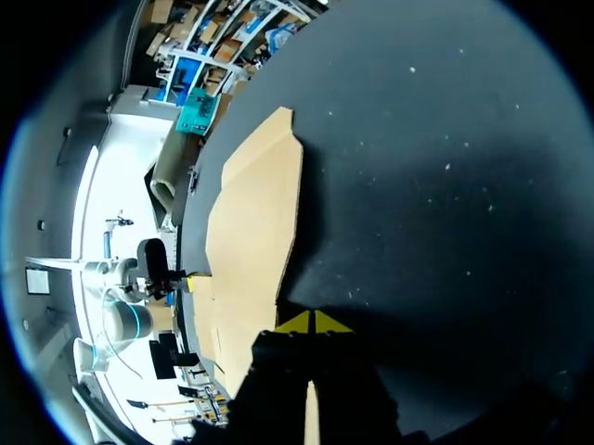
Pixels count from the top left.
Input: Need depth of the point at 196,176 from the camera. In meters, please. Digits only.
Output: 0.530
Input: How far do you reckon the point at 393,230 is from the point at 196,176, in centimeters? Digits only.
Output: 63.2
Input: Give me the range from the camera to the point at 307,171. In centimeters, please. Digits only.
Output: 13.4
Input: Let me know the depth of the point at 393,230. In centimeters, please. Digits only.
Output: 8.6
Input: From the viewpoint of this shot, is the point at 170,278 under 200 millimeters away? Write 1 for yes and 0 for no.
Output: 0
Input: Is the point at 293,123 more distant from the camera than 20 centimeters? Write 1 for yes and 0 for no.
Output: 0
